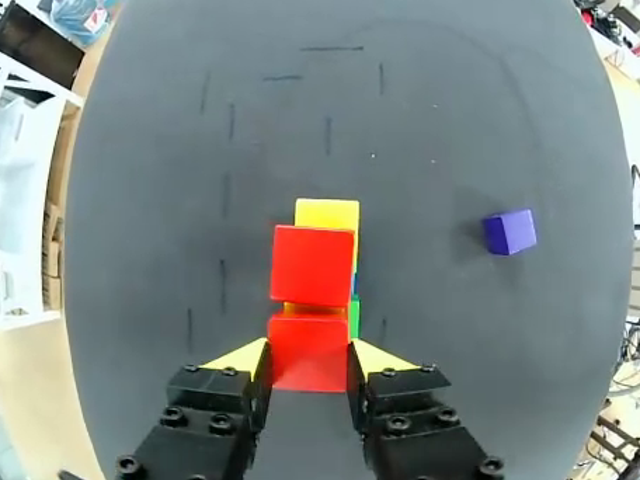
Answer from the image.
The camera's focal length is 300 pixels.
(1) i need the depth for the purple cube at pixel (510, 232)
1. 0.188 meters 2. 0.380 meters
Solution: 1
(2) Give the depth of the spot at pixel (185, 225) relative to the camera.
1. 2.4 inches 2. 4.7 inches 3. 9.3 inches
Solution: 3
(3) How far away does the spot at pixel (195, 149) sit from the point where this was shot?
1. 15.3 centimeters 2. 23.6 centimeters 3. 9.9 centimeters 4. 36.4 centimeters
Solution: 2
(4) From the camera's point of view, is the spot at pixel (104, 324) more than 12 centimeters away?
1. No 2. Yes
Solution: 2
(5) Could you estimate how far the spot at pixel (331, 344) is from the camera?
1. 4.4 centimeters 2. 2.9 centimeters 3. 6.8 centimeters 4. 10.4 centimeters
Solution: 4
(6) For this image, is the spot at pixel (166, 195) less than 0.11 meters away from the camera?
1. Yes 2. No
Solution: 2
